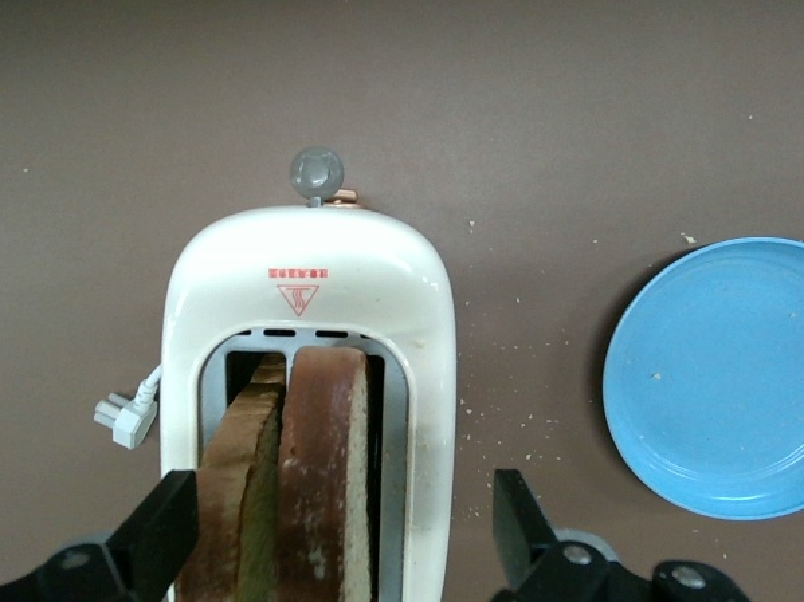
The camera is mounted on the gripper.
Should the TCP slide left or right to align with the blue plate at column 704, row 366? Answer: Right, no doubt.
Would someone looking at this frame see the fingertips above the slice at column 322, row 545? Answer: Yes.
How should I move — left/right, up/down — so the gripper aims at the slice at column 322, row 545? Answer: Adjust 0.004 metres to the left and 0.002 metres down.
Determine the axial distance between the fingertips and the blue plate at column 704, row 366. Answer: 0.204 metres ahead.
